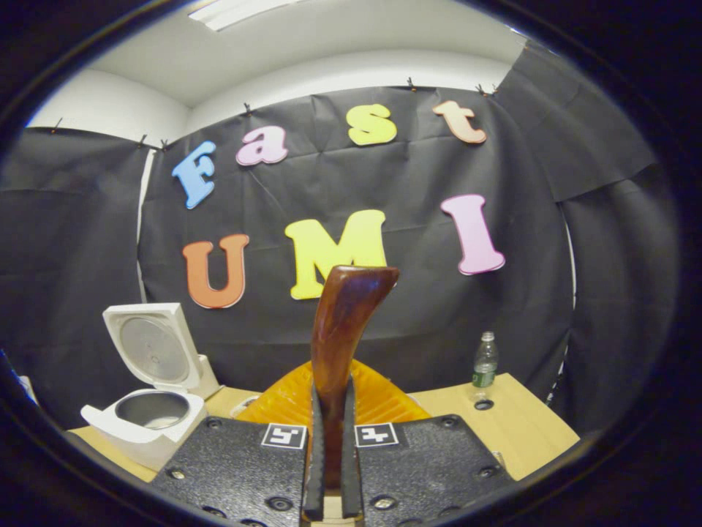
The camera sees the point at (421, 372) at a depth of 683 millimeters.
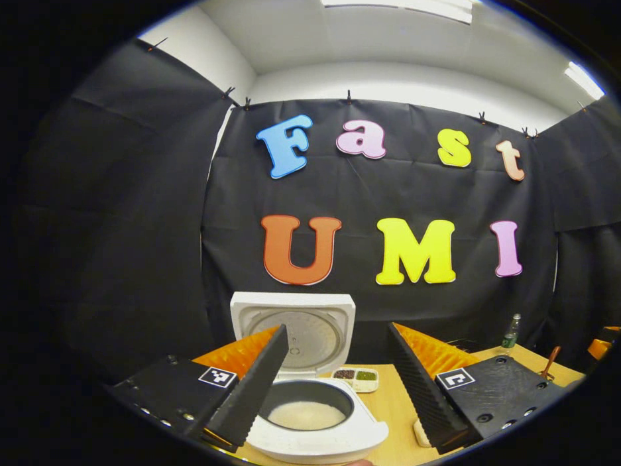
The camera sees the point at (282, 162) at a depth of 854 millimeters.
